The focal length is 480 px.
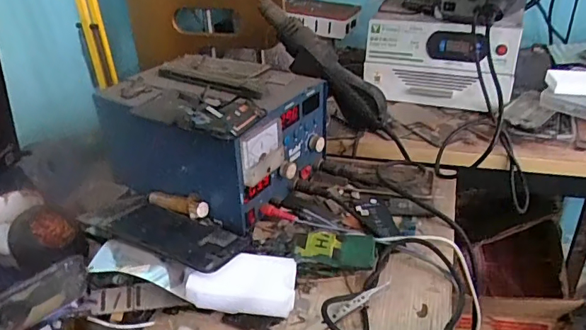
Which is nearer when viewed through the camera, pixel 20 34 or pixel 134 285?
pixel 134 285

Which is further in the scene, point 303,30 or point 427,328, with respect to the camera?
point 303,30

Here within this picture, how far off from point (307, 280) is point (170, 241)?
0.145m

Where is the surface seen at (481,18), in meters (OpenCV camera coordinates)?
(0.285, -0.221, 0.731)

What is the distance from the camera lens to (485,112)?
32.22 inches

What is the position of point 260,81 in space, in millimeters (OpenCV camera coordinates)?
(-39, -100, 575)

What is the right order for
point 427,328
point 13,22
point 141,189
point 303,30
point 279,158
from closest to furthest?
point 427,328 < point 279,158 < point 141,189 < point 13,22 < point 303,30

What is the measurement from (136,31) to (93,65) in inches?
6.89

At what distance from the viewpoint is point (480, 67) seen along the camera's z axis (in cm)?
77.5

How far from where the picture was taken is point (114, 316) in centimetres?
44.1

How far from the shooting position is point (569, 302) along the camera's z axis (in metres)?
0.861

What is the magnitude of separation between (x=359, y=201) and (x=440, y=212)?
96mm

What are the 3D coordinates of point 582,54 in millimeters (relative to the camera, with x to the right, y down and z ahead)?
(536, -204, 894)

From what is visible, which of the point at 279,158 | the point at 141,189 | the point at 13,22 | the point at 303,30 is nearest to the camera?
the point at 279,158

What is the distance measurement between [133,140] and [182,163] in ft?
0.249

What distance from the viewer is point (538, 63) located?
0.938 meters

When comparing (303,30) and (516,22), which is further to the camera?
(303,30)

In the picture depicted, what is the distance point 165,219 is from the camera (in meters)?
0.537

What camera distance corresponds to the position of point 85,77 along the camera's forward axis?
81.6 cm

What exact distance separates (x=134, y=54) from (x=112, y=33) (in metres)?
0.052

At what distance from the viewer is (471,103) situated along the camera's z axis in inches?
32.36

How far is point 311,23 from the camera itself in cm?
113.2

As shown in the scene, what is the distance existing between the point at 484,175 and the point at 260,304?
1.429 ft
